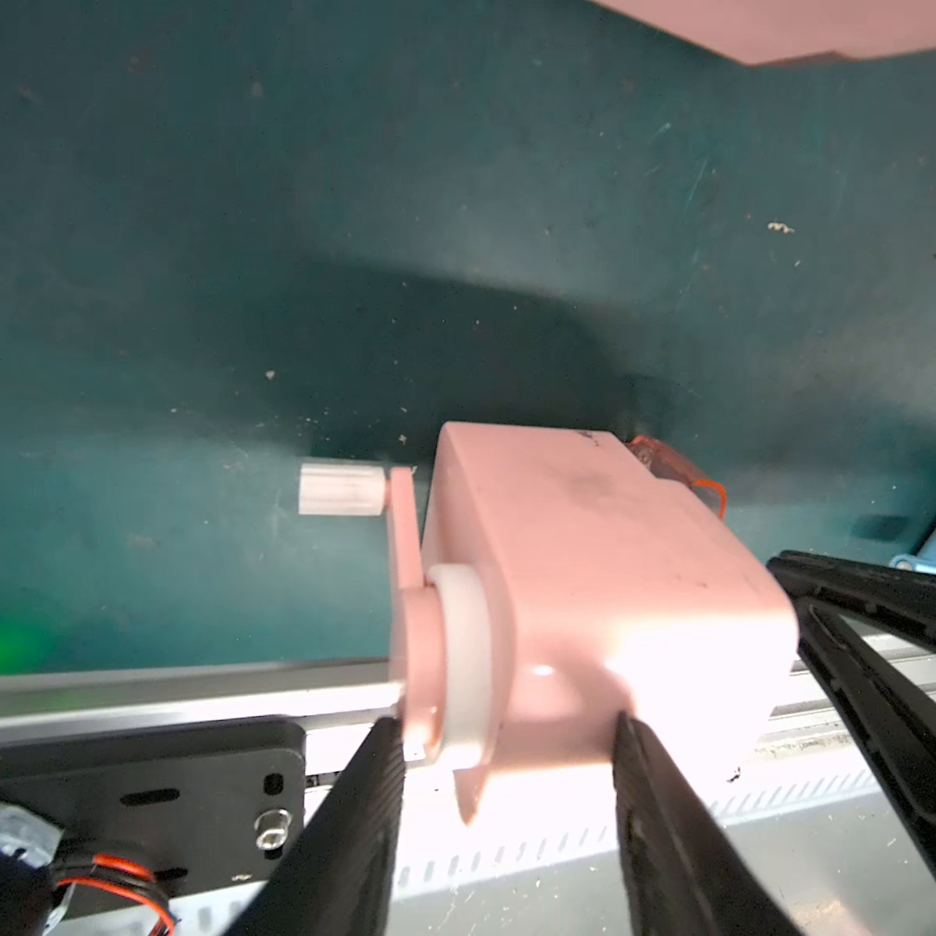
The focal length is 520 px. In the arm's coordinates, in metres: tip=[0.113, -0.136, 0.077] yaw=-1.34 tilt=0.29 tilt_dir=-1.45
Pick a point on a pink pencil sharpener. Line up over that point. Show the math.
Pink pencil sharpener: at (604, 590)
Where the gripper would land: (512, 754)
Gap right in the picture: about 0.017 m
Gap up in the picture: about 0.028 m
Picture right, in the arm's axes = (cos(yaw), sin(yaw)) = (cos(-1.34), sin(-1.34)) = (0.229, -0.973)
Picture up, in the arm's axes = (-sin(yaw), cos(yaw)) = (0.973, 0.229)
Move = gap right * picture right + gap up * picture up = 0.017 * (0.229, -0.973) + 0.028 * (0.973, 0.229) = (0.031, -0.010) m
New position = tip + move = (0.113, -0.136) + (0.031, -0.010) = (0.144, -0.146) m
Distance to move = sqrt(0.031^2 + (-0.010)^2) = 0.033 m
Lined up to begin with (within 0.02 m)? 0.033 >= 0.02, so no
